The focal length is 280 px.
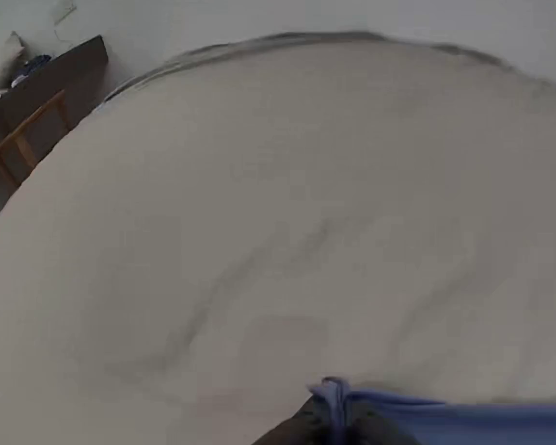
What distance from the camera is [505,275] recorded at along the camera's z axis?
0.512ft

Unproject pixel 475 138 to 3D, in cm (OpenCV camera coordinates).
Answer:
(25.2, -12.7, 29.8)

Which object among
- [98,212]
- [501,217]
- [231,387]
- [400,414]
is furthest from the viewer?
[98,212]

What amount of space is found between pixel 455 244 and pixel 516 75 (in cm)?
94.7

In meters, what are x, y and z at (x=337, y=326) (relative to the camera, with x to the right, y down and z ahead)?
(0.036, 0.064, 0.158)

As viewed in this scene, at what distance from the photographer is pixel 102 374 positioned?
0.533 feet

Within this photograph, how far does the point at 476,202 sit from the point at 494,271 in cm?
8.1

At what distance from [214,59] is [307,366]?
104.4cm

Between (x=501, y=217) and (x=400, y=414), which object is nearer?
(x=400, y=414)

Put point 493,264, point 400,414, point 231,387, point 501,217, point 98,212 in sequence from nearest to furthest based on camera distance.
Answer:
point 400,414
point 231,387
point 493,264
point 501,217
point 98,212

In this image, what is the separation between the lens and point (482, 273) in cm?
16.2

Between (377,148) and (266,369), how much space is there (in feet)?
0.834

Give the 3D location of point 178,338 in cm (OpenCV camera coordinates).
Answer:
(-7.1, 7.5, 17.3)

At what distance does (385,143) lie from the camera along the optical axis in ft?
0.984

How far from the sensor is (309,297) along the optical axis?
6.93 inches

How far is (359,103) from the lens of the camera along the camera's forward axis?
0.397 meters

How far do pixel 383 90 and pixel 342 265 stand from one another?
393 mm

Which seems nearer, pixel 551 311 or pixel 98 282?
pixel 551 311

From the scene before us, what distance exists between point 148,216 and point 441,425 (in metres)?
0.308

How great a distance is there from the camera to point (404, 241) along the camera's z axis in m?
0.194

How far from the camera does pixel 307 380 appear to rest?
0.138m

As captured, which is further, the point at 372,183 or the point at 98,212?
the point at 98,212

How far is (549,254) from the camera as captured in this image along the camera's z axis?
0.159 meters
